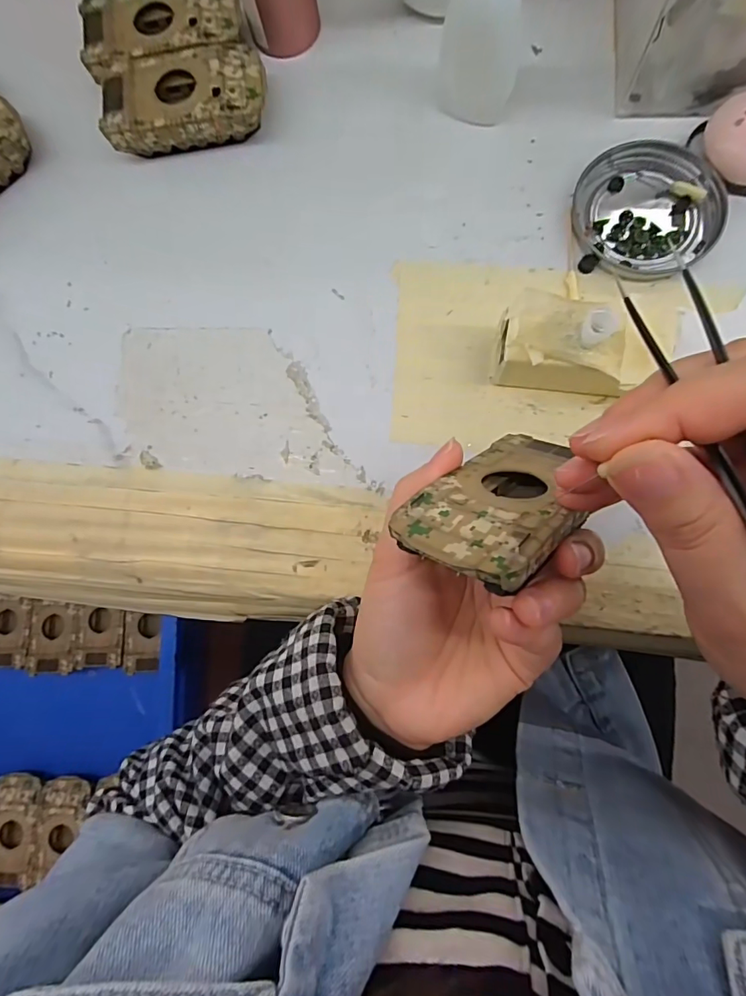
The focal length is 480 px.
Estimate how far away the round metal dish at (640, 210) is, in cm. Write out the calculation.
Opposite edges: (571, 208), (729, 208)
True size ~ 8.8 cm
Apparent size = 729 - 571 = 158 px
Depth = focal length * true size / apparent size = 480 * 8.8 / 158 = 26.7 cm
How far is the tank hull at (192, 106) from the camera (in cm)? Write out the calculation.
Opposite edges: (99, 119), (265, 89)
True size ~ 10.3 cm
Apparent size = sqrt((265 - 99)**2 + (119 - 89)**2) = 169 px
Depth = focal length * true size / apparent size = 480 * 10.3 / 169 = 29.3 cm
